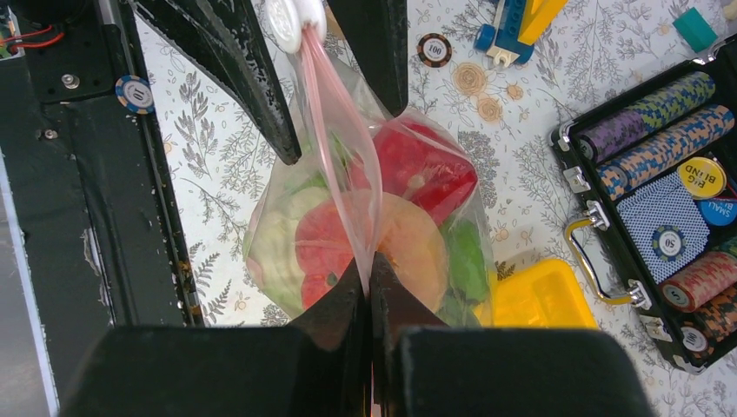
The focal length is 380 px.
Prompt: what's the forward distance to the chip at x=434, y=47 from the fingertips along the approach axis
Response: I'd say 0.331 metres.

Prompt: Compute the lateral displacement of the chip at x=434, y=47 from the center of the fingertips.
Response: About 0.070 metres to the right, I think.

